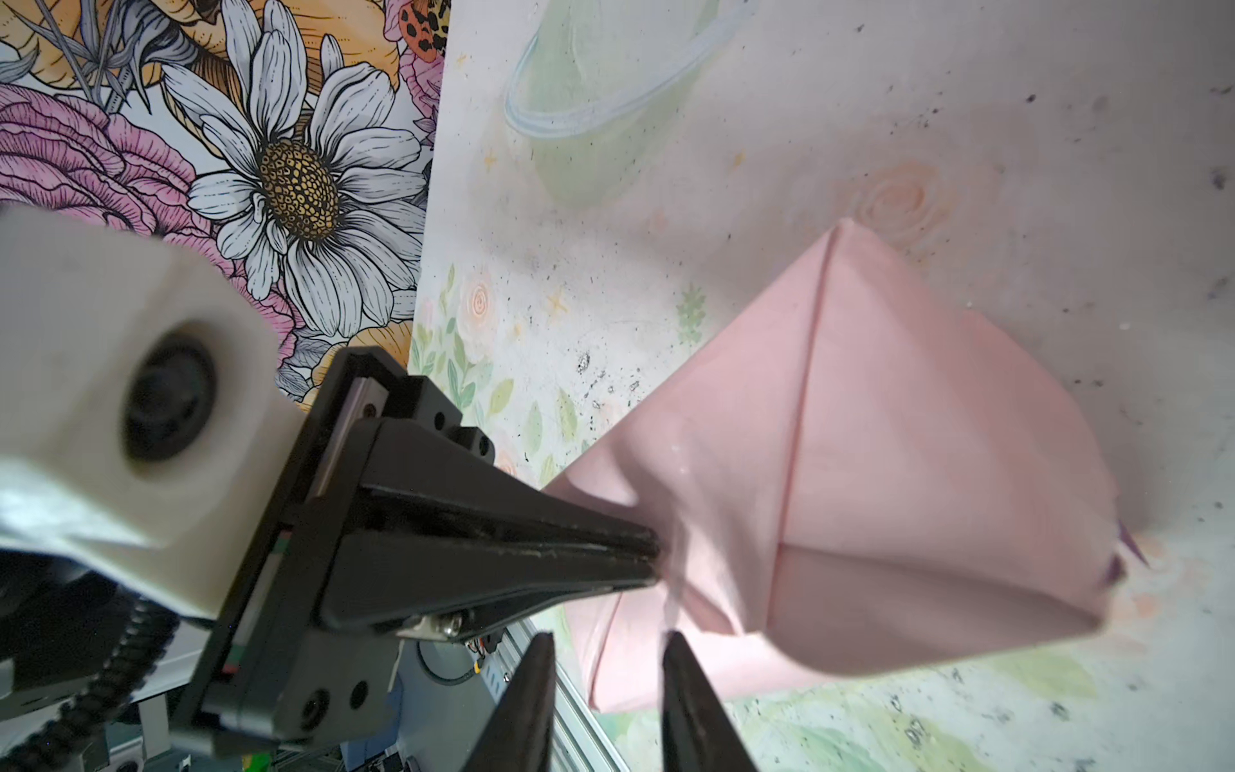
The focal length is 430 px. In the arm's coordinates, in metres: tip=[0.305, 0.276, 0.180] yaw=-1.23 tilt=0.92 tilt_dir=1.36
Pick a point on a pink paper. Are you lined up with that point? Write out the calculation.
Pink paper: pixel (864, 473)
Spot straight below the gripper: (685, 609)
Gap right in the image ≈ 0.041 m
Gap up in the image ≈ 0.040 m
Image right, in the arm's axes = (cos(yaw), sin(yaw)) = (cos(-1.23), sin(-1.23)) = (0.334, -0.942)
Image up, in the arm's axes = (-sin(yaw), cos(yaw)) = (0.942, 0.334)
Move = gap right × image right + gap up × image up = 0.041 × (0.334, -0.942) + 0.040 × (0.942, 0.334) = (0.051, -0.025) m
New position = tip + move = (0.305, 0.276) + (0.051, -0.025) = (0.356, 0.251) m
Length of the move = √(0.051² + (-0.025)²) = 0.057 m
Lined up (within 0.02 m)? 0.057 ≥ 0.02, so no
